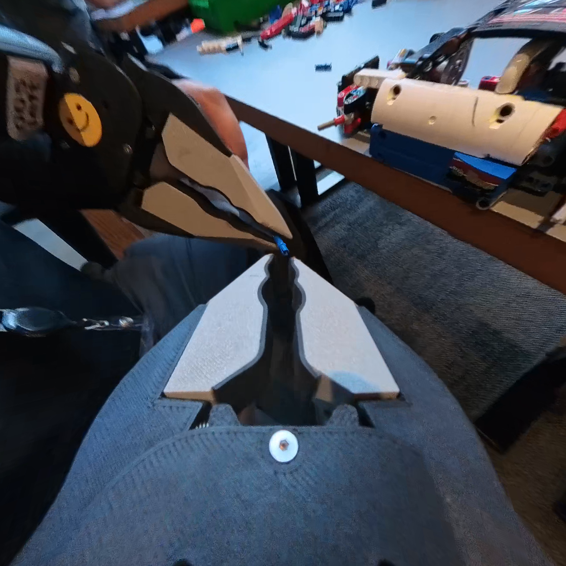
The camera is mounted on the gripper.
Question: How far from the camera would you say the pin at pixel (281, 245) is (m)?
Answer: 0.16 metres

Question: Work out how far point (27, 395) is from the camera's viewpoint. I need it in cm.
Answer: 17 centimetres

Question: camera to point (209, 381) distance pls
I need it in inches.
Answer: 3 inches

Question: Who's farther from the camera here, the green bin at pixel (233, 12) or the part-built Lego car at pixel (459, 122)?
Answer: the green bin

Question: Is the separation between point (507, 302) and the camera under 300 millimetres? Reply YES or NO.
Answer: NO

